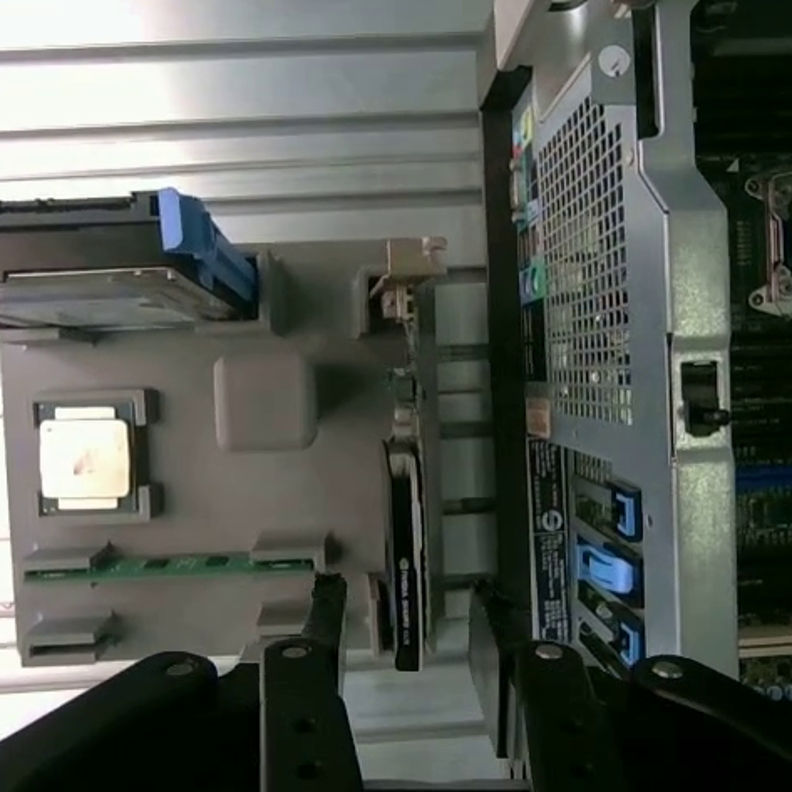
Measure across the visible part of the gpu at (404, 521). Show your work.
Physical size ≈ 9.4 cm
Edge pixels: (401, 440), (411, 670)
Size in the image = sqrt((411 - 401)^2 + (670 - 440)^2) = 230 px
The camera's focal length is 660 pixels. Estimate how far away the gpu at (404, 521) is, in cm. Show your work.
Depth = focal length * physical size / size in the image = 660 * 9.4 / 230 = 27.0 cm
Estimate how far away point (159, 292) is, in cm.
21.4
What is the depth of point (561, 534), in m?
0.33
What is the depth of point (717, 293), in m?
0.17
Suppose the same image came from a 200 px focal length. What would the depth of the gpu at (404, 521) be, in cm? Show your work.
Depth = focal length * physical size / size in the image = 200 * 9.4 / 230 = 8.2 cm
